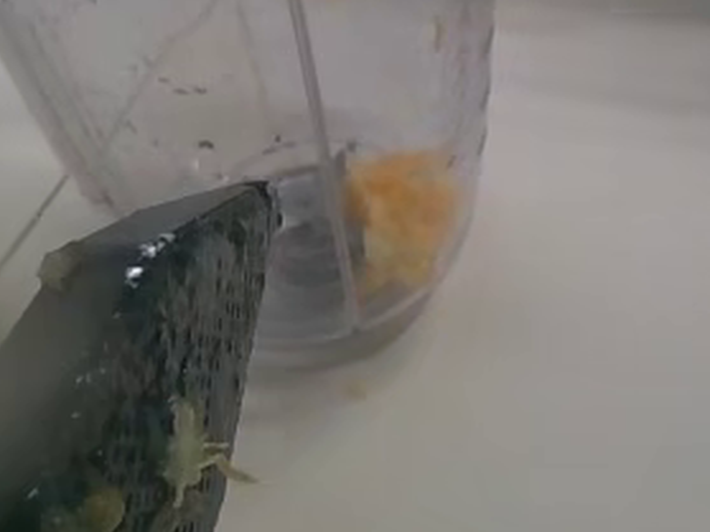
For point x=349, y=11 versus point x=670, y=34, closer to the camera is point x=349, y=11.
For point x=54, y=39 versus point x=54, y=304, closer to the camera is point x=54, y=304.
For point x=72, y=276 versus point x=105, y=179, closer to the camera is point x=72, y=276.
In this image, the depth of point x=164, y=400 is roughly 7.5 cm.
